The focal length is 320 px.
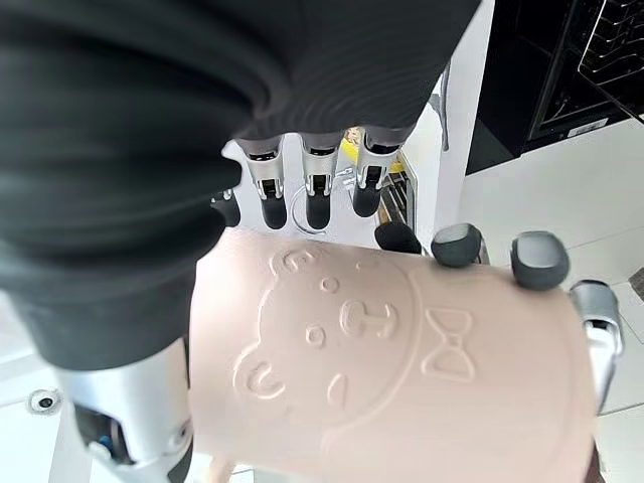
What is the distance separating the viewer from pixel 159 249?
57mm

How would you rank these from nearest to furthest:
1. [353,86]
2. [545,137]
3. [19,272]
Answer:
1. [19,272]
2. [353,86]
3. [545,137]

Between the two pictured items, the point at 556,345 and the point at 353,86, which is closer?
the point at 353,86

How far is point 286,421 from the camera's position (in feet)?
0.327

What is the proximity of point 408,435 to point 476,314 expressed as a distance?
0.045 metres

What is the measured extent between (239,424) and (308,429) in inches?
0.87

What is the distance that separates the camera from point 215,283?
0.409ft

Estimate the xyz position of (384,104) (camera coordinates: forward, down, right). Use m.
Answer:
(0.083, -0.040, 0.021)

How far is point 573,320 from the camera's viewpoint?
0.101 metres

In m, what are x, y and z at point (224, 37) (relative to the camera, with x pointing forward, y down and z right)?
(0.052, -0.036, -0.013)

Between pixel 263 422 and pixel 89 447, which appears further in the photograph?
pixel 263 422

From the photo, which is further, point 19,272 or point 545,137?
point 545,137

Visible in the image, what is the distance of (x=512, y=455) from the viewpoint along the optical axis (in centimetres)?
8.9

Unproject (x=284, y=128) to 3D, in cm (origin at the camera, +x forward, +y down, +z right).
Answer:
(8.3, -3.4, -0.6)

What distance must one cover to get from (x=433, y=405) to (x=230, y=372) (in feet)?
0.213

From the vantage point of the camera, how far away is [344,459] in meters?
0.095

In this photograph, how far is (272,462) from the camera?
0.326ft

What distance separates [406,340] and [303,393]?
3.8 centimetres

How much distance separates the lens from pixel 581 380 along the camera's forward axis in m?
0.093

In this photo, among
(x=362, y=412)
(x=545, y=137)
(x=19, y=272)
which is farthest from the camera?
(x=545, y=137)

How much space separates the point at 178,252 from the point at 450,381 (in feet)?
0.287

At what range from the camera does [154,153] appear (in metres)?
0.052
